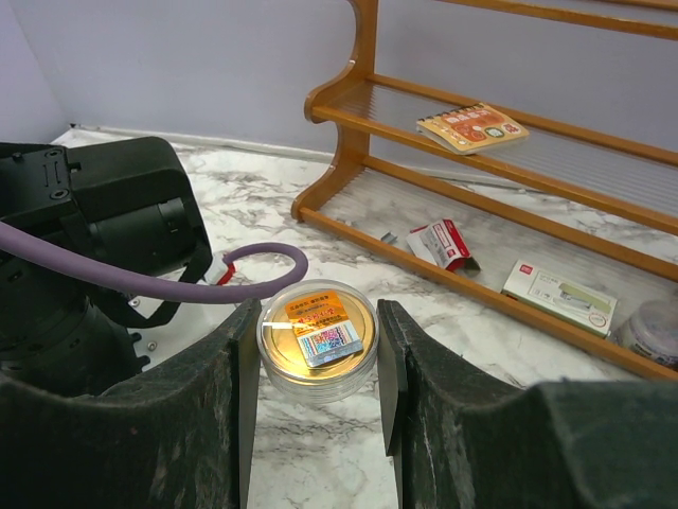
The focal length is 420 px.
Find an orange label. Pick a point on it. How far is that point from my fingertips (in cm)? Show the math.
Where the fingertips would meet: at (321, 307), depth ≈ 14.9 cm
Orange label: at (316, 312), depth ≈ 13.8 cm
Ahead = object depth - fingertip depth = 13.8 - 14.9 = -1.1 cm
Right of the fingertips ≈ -0.1 cm
Down from the fingertips ≈ 0.0 cm
Distance = sqrt(ahead^2 + right^2 + down^2) = sqrt((-1.1)^2 + (-0.1)^2 + 0.0^2) = 1.1 cm
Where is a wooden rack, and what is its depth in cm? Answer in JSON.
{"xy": [344, 101], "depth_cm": 54.3}
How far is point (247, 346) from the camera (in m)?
0.115
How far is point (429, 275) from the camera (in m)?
0.507
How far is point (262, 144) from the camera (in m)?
0.759
